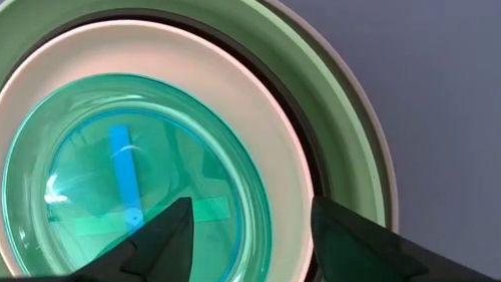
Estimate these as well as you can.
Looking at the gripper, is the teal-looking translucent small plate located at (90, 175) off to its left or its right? Left
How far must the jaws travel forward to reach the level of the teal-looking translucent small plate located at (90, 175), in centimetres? Roughly 7.8cm
